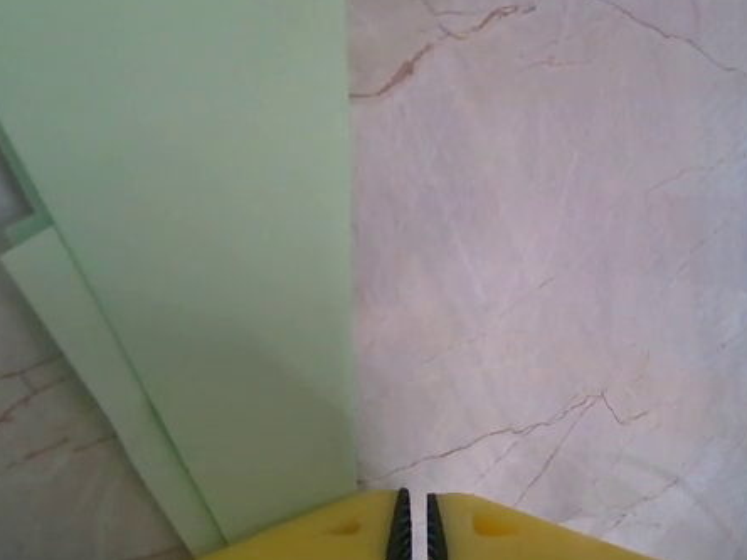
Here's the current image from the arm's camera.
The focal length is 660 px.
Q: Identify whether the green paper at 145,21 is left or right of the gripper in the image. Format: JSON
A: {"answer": "left"}
